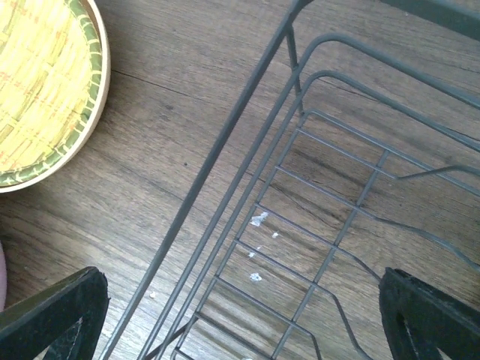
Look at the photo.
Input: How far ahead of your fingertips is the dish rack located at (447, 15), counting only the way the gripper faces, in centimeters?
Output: 4.8
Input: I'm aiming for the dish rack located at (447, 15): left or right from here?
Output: right
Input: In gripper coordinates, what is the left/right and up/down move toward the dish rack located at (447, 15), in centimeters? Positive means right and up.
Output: [7.2, 8.1]
